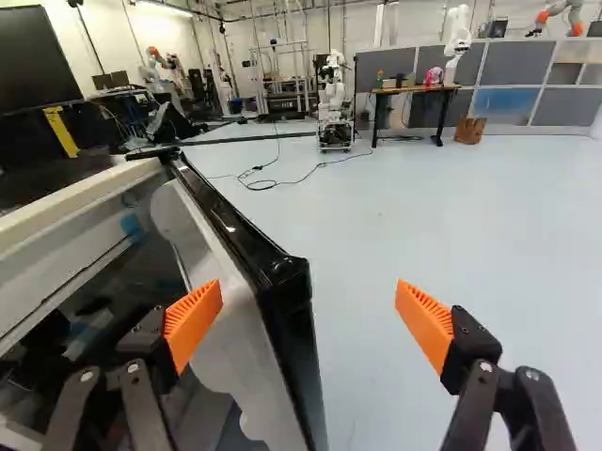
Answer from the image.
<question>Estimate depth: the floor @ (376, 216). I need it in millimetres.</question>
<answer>Maybe 1768 millimetres.</answer>
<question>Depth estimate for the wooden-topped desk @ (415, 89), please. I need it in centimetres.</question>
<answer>The depth is 289.5 centimetres.</answer>
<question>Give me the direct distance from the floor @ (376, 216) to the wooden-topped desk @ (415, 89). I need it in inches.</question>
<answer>They're about 88.5 inches apart.</answer>
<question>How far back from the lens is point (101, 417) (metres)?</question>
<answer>Approximately 0.098 metres.</answer>
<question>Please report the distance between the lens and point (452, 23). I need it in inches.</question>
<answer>Its depth is about 94.6 inches.</answer>
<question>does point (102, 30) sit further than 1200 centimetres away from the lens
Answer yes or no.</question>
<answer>No</answer>
